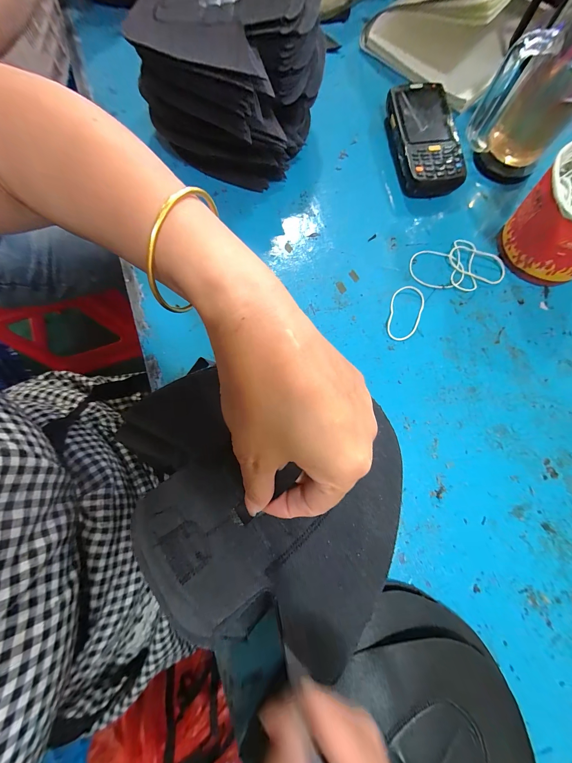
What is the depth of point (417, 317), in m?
0.298
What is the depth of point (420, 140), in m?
0.327
